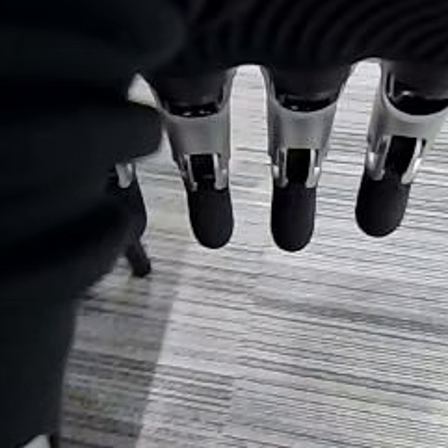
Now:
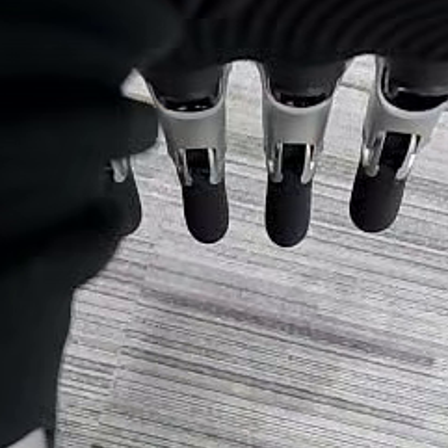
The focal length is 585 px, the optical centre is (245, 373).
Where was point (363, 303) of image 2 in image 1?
out of view
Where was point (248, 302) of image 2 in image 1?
[363, 301]
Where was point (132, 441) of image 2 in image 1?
out of view
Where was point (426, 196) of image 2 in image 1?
out of view
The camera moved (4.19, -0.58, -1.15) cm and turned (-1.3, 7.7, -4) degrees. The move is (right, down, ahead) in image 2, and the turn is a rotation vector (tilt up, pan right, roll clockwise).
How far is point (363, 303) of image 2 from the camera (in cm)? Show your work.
Match in image 1: out of view, so can't triangulate
Depth by eye ≈ 62.2 cm
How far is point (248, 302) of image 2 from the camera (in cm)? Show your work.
Match in image 1: (363, 301)
Lens distortion: small
Corrected for the turn = (363, 301) rotated by (1.3, -7.7, 4) degrees = (288, 294)
Disparity in x = 288 - 248 = 40 px
Pixels from centre = 288 - 245 = 43 px
Depth = (focal length * move right - pixels from centre * move ahead) / disparity = (585 * 4.19 - 43 * (-1.15)) / 40 = (2451.15 - (-49.45)) / 40 = 2500.6 / 40 = 62.5 cm
